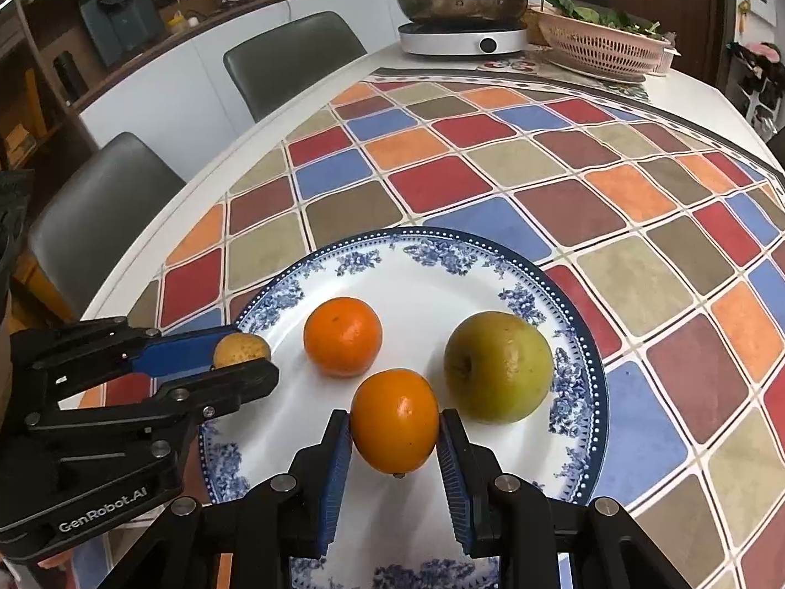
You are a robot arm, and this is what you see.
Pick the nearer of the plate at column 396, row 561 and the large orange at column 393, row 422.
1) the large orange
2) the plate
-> 1
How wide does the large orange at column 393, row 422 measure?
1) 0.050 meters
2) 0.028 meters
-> 2
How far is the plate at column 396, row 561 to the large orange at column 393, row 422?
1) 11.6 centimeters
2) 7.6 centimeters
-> 2
